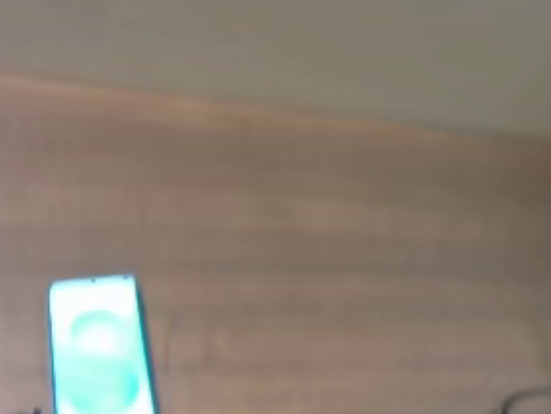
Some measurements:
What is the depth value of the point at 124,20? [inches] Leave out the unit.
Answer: 26.5
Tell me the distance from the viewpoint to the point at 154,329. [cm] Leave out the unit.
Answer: 55.4
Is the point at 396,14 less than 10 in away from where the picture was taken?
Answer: No
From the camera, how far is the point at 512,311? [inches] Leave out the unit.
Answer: 25.6
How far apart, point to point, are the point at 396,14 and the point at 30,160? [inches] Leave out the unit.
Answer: 15.6
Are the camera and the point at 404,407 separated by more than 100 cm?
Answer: No
